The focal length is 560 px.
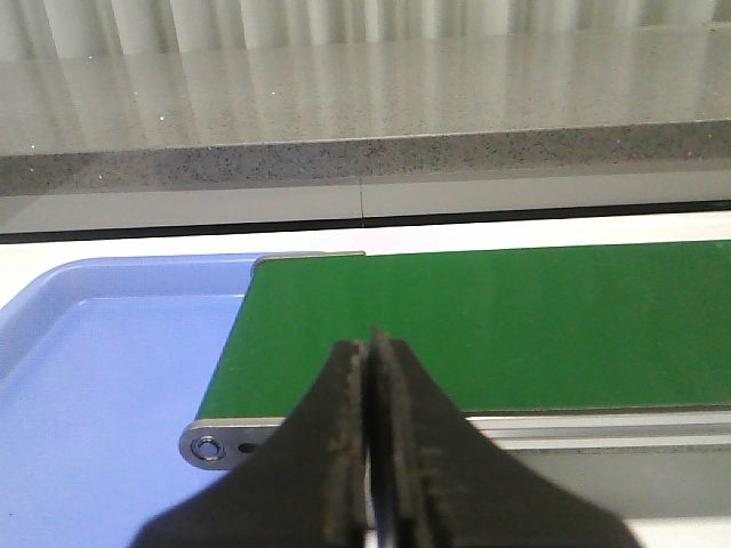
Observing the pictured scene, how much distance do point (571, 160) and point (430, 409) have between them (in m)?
0.507

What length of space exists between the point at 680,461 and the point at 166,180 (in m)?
0.489

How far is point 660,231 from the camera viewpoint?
0.516 m

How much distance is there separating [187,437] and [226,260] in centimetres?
22.9

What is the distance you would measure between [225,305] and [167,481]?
0.172m

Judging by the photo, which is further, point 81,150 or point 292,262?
point 81,150

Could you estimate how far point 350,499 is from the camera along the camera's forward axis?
6.8cm

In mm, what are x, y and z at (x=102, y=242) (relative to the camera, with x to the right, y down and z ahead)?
(-274, -6, 585)

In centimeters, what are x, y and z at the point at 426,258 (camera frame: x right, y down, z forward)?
(4.1, 0.7, 37.9)

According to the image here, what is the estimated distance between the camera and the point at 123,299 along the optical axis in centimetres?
48.1

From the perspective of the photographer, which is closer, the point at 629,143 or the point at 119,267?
the point at 119,267

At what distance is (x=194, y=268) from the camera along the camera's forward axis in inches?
18.63

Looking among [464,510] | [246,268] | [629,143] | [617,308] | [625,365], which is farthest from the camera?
[629,143]

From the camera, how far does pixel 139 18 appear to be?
1.036m

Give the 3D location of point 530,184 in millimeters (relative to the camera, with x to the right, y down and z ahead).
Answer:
(165, -65, 565)

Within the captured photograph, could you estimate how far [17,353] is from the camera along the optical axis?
16.32 inches

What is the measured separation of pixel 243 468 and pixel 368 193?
0.511m

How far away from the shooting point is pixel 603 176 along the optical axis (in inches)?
22.07

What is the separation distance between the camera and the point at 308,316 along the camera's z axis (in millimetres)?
330

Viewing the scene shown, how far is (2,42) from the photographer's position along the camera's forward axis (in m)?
1.048

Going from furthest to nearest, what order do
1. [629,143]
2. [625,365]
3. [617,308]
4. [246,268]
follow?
[629,143] → [246,268] → [617,308] → [625,365]

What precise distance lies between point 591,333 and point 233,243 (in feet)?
1.224
